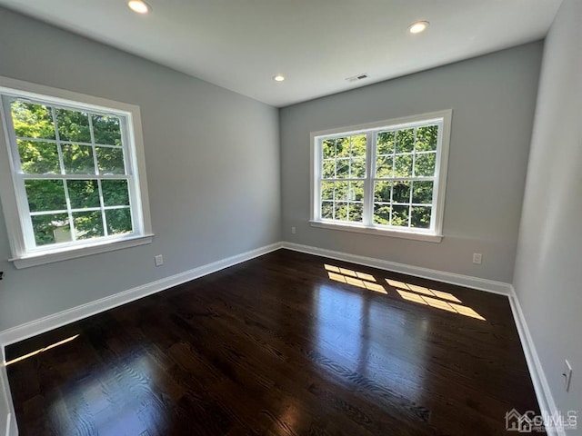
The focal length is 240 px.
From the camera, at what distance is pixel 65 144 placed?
2.19 metres

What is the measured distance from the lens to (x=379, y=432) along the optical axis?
1.23 metres

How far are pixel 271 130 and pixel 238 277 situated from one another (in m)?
2.60

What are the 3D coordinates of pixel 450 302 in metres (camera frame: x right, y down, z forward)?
(1.72, 0.91, 2.54)

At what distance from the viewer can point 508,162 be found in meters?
2.51

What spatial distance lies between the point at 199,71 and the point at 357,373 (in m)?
3.48

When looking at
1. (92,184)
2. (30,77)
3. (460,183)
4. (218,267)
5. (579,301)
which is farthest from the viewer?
(218,267)

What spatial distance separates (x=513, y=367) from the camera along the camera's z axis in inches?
65.2

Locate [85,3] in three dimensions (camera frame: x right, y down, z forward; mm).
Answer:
(-1511, -1585, 1736)

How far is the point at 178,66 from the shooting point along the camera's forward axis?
9.00ft

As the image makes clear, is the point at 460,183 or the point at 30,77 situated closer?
the point at 30,77

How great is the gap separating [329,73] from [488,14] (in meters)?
1.52

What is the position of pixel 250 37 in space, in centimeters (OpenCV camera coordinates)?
(-37, -167, 217)

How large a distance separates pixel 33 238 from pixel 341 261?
3605 mm

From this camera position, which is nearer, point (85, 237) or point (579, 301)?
point (579, 301)

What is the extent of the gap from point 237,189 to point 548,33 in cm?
373

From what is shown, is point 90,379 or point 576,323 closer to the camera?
point 576,323

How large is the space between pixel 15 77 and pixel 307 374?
3.18 metres

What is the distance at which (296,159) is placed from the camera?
167 inches

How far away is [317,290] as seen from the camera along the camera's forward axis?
9.37ft

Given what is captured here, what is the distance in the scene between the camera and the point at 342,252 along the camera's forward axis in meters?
3.88

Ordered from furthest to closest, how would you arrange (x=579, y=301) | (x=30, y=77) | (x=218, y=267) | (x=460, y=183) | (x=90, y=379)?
(x=218, y=267) > (x=460, y=183) > (x=30, y=77) > (x=90, y=379) > (x=579, y=301)

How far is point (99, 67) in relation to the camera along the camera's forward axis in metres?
2.27
